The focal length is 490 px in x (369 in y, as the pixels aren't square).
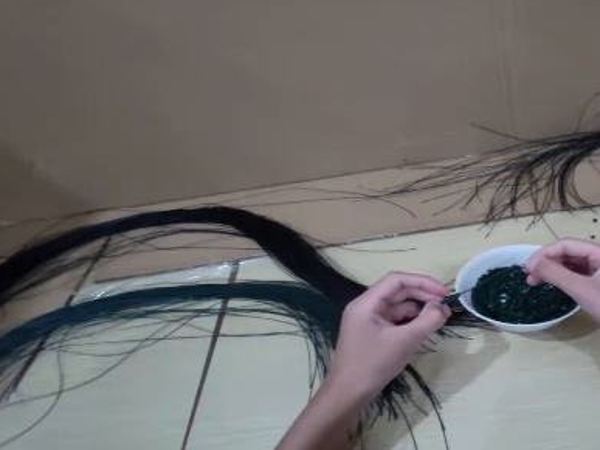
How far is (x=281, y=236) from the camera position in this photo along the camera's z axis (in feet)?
2.001

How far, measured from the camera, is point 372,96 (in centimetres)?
60.5

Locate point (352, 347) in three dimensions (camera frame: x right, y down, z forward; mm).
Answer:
(34, 111, 336)

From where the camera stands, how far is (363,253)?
54.8 centimetres

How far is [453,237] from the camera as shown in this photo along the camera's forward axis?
0.521m

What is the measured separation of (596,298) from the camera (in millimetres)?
280

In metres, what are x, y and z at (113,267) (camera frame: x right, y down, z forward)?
(-0.197, 0.070, 0.670)

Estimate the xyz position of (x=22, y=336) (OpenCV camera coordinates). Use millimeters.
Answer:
(-261, 156, 615)

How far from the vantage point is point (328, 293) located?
0.520 meters

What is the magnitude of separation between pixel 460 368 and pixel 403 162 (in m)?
0.400

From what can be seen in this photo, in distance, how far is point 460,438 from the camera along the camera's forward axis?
32.9 centimetres

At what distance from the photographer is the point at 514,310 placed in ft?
1.306

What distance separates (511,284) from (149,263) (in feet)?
1.367

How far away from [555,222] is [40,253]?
24.57 inches

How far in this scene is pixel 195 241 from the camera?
658 millimetres
